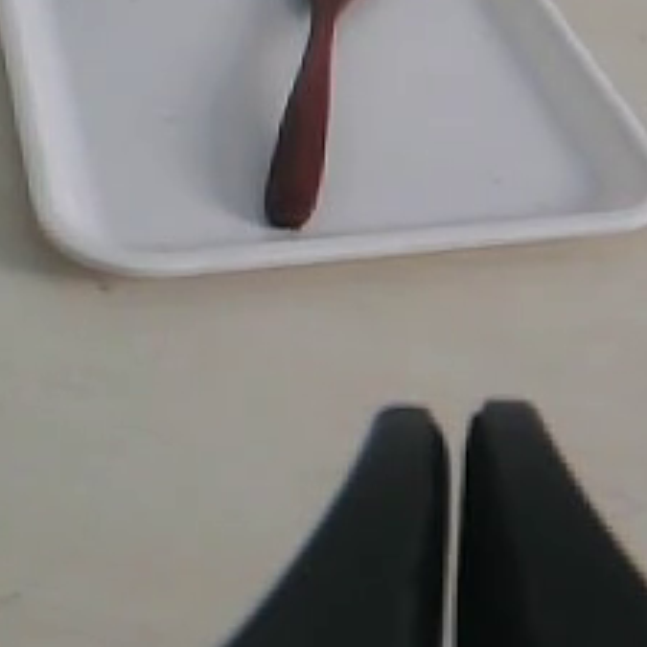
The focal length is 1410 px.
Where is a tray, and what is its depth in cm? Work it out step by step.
Position in the image: (150, 12)
Edge pixels: (8, 64), (552, 11)
Size in pixels = sqrt((552 - 8)^2 + (64 - 11)^2) = 547 px
True size: about 19.4 cm
Distance from the camera = focal length * true size / size in pixels = 1410 * 19.4 / 547 = 50.0 cm
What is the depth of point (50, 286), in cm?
37.7
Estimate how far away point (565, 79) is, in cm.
49.7
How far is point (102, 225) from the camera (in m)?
0.395
